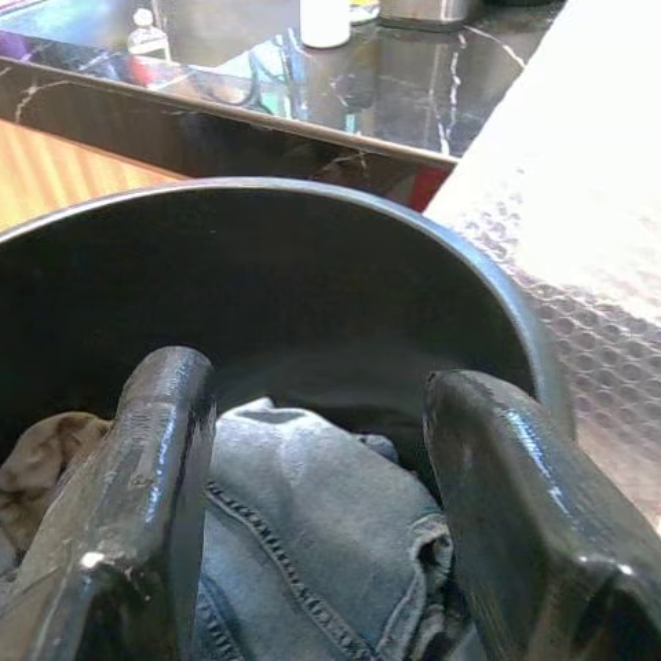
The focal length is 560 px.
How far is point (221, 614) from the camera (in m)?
0.28
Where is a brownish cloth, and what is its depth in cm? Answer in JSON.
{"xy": [30, 462], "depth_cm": 32.2}
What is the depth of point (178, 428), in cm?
7.0
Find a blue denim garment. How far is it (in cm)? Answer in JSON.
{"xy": [306, 537], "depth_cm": 31.9}
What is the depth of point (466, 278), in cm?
21.8
